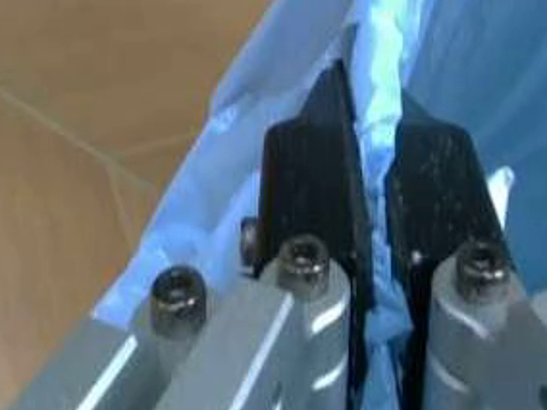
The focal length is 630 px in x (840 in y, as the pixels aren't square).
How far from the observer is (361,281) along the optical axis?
96mm

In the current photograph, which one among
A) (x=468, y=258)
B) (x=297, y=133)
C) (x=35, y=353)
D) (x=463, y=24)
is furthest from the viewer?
(x=35, y=353)

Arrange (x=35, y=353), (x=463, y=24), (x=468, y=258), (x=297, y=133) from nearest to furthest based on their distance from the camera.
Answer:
(x=468, y=258), (x=297, y=133), (x=463, y=24), (x=35, y=353)

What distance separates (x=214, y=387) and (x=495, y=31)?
0.163 m

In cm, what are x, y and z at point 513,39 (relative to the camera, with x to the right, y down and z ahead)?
(8.2, -4.3, 20.6)

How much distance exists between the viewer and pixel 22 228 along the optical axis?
0.357 meters

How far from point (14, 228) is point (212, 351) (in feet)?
1.013

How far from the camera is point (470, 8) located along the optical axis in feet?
0.626

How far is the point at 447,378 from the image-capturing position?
0.089 m

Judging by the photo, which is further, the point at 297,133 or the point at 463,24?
the point at 463,24

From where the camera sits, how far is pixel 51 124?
385 mm

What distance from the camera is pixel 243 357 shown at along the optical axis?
76 mm

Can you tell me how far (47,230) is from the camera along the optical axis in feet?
1.184

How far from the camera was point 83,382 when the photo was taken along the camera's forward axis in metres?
0.080

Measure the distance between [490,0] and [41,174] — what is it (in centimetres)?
27.5

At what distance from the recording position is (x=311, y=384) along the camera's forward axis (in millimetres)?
90

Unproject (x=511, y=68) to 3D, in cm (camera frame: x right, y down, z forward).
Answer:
(8.5, -3.7, 21.4)

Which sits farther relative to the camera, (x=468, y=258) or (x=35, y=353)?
(x=35, y=353)

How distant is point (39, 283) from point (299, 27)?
0.799 feet

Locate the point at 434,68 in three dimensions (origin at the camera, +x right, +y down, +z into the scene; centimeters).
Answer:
(5.3, -3.4, 20.1)

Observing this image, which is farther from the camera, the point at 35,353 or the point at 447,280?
the point at 35,353

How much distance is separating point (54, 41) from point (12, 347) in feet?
0.503

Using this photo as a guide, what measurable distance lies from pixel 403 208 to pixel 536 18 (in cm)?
13.1
